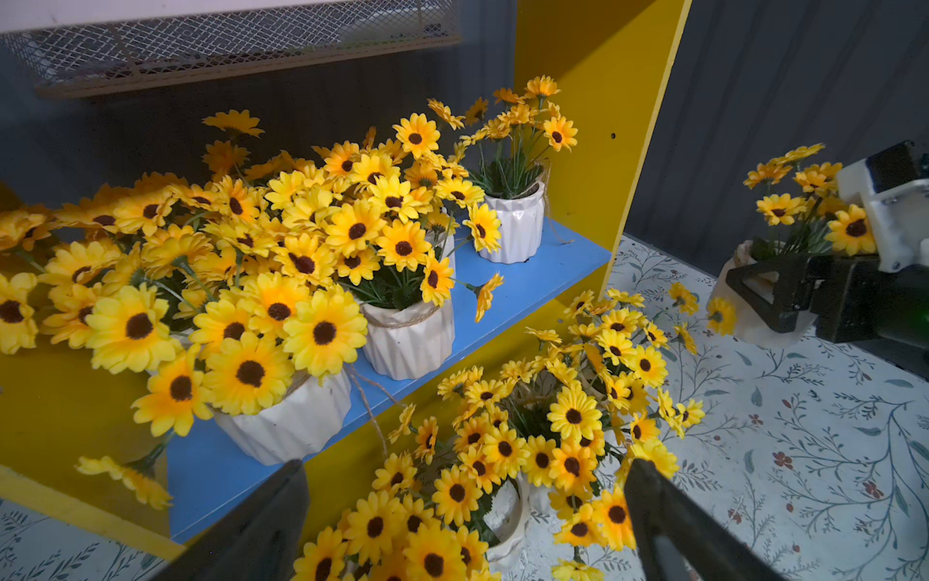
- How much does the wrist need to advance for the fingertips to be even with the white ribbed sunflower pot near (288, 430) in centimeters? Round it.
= 10
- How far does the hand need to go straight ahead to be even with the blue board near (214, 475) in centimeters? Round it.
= 10
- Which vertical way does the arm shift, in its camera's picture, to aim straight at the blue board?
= down
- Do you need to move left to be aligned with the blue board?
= yep
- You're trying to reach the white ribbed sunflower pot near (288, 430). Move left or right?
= left
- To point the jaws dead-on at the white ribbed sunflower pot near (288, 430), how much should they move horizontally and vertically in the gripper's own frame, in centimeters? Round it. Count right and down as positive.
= -12, 9
